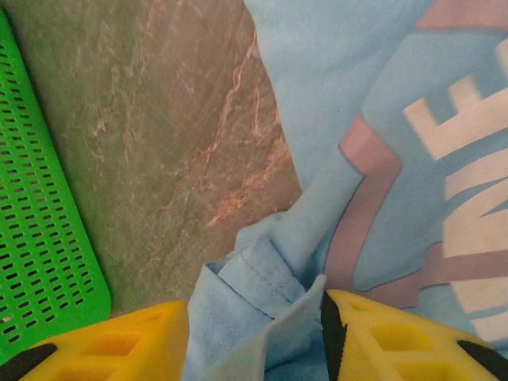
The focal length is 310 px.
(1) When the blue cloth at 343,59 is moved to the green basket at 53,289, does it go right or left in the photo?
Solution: Left
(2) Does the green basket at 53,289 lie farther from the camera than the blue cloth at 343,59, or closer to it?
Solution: Farther
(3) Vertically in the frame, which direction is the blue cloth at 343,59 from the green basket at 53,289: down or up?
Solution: Up
